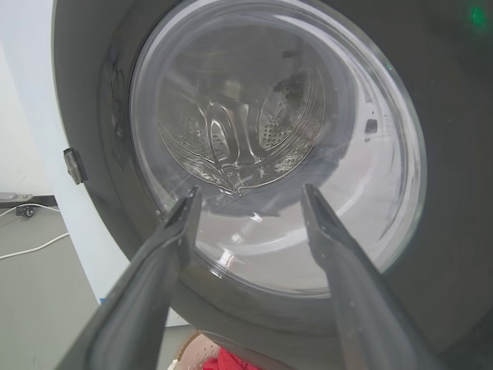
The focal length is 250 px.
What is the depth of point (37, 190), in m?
0.961
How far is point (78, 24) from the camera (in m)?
0.263
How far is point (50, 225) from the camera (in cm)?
90.6
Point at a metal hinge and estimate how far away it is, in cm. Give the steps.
Position in the image: (71, 157)
Edges: (69, 148), (80, 183)
Span in the image = √((80 − 69)² + (183 − 148)²) = 37 px
Real span ≈ 4.9 cm
Distance from the camera = focal length × real span ÷ span in the image = 250 × 4.9 ÷ 37 = 33.1 cm
